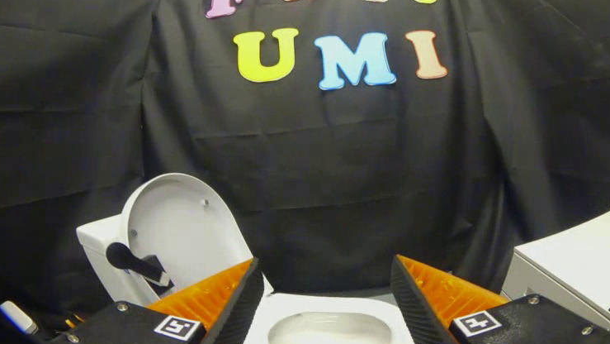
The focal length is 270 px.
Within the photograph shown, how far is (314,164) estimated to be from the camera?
48.78 inches

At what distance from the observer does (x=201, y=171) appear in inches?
47.45

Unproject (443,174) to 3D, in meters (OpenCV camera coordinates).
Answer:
(0.686, 0.024, 1.224)

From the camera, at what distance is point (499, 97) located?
91.2 cm

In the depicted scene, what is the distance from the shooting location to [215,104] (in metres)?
1.201

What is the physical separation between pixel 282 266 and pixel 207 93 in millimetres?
1017

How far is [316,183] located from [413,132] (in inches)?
21.64

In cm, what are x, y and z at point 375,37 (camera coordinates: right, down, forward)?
(36.1, -81.2, 123.4)

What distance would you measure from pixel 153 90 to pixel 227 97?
0.396 meters

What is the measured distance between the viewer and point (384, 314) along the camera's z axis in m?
0.483

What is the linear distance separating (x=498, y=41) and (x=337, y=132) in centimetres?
95.6

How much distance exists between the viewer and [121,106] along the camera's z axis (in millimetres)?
1025

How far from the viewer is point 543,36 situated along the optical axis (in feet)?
2.006

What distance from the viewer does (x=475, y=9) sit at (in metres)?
1.009
